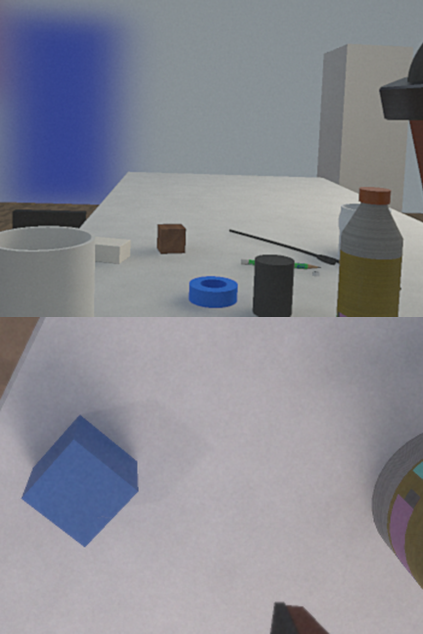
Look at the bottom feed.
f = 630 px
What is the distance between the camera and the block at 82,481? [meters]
0.205 meters
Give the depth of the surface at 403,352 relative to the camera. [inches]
9.1 inches
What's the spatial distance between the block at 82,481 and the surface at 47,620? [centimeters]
8.1 centimeters
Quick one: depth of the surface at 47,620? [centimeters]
25.7 centimeters
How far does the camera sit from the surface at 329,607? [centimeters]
27.0 centimeters
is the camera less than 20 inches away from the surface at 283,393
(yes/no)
yes
